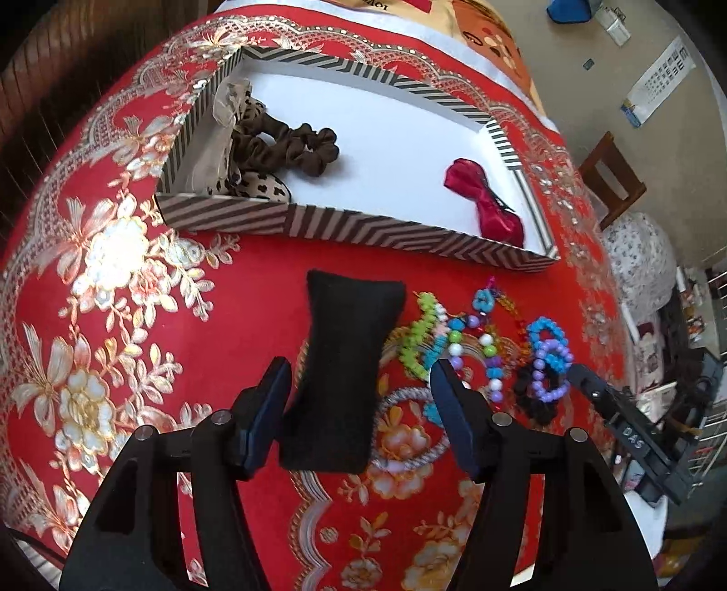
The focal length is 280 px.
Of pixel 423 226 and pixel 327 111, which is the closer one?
pixel 423 226

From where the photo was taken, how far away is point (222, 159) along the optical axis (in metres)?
0.14

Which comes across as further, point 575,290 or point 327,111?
point 575,290

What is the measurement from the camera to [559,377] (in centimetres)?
21.1

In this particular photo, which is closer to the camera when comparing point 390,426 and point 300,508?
point 300,508

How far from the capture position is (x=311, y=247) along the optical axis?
0.581 feet

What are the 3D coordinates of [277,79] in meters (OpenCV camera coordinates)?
(-0.088, -0.235, 0.224)

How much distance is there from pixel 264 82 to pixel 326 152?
14.5cm

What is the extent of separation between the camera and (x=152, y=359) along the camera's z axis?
0.12m

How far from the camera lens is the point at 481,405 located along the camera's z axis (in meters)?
0.08

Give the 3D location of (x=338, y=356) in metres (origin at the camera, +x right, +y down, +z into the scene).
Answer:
(-0.010, 0.027, 0.128)

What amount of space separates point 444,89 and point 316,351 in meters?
0.41

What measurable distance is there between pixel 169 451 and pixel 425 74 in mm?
472

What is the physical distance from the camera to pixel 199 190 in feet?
0.45

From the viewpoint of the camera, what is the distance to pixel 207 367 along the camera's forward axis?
13.3cm

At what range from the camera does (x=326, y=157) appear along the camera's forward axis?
185 millimetres

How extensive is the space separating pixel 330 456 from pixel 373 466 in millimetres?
40

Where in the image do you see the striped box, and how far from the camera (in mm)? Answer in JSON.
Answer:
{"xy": [364, 227], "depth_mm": 163}
